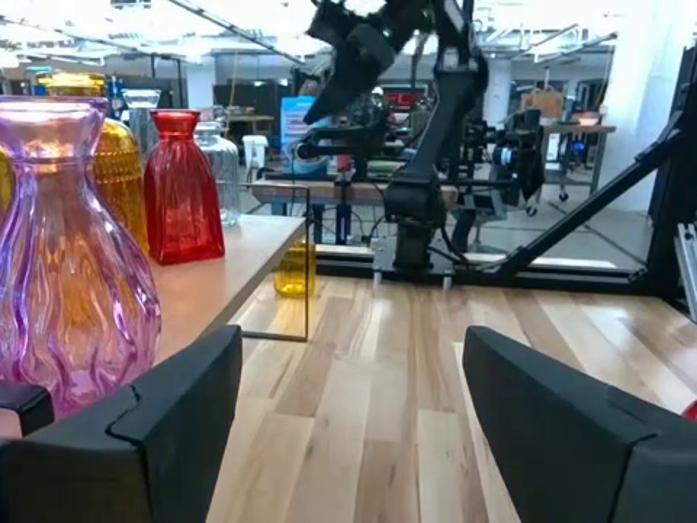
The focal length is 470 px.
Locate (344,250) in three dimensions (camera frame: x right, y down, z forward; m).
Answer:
(-0.008, -0.020, 0.861)

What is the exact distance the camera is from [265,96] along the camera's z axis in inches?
205.19

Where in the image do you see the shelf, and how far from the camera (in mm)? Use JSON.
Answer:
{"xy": [263, 247], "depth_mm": 392}

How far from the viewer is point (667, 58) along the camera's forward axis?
4.705m

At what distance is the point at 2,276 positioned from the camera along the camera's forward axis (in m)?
0.142

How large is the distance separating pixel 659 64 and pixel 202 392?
5890mm

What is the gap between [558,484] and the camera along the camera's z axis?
7.5 centimetres

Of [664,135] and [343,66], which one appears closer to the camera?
[343,66]

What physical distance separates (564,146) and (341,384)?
557.9 cm

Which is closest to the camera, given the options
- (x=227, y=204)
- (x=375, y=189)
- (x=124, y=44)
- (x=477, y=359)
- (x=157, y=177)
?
(x=477, y=359)

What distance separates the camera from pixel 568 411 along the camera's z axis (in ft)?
0.236

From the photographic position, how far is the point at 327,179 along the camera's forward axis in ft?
6.226

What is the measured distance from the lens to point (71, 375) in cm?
14.9

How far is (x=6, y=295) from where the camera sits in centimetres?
14.1

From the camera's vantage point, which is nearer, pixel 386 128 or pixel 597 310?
pixel 597 310

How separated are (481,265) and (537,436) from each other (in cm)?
71.2

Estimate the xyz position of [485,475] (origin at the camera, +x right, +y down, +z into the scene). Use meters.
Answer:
(0.101, 0.159, 0.354)

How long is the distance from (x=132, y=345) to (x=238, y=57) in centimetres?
553.3
